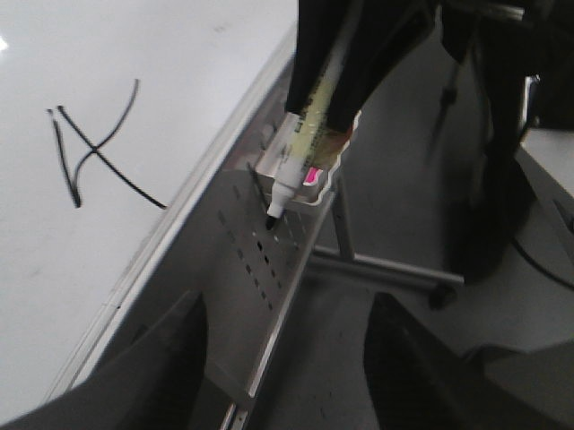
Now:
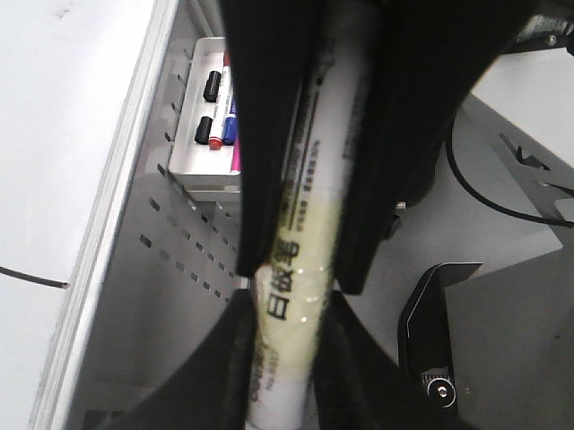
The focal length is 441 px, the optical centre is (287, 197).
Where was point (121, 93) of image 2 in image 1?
[240, 91]
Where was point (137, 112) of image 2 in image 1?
[247, 108]
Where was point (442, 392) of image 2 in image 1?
out of view
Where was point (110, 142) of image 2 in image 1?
[222, 123]
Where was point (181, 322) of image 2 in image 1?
[227, 302]
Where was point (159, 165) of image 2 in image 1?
[248, 163]
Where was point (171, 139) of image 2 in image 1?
[264, 148]
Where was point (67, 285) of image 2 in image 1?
[165, 207]
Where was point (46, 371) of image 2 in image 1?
[134, 260]
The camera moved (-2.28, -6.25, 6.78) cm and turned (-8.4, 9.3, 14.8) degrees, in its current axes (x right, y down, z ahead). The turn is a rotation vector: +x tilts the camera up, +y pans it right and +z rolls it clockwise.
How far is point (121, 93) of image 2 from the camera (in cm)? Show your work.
Same point in image 1: (240, 91)
Lens distortion: small
With the camera's turn undone = (240, 91) rotated by (8.4, -9.3, -14.8) degrees = (125, 42)
Parallax in y = 42 - 93 = -51 px
Pixels from centre = 42 - 197 = -155 px
Depth = (focal length * move down - pixels from centre * move ahead) / parallax = (441 * (-6.25) - (-155) * 6.78) / (-51) = (-2756.25 - (-1050.9)) / (-51) = -1705.35 / (-51) = 33.4 cm
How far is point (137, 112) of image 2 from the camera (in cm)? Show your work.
Same point in image 1: (247, 108)
Lens distortion: small
With the camera's turn undone = (247, 108) rotated by (8.4, -9.3, -14.8) degrees = (139, 59)
Parallax in y = 59 - 112 = -53 px
Pixels from centre = 59 - 197 = -138 px
Depth = (focal length * move down - pixels from centre * move ahead) / parallax = (441 * (-6.25) - (-138) * 6.78) / (-53) = (-2756.25 - (-935.64)) / (-53) = -1820.61 / (-53) = 34.4 cm
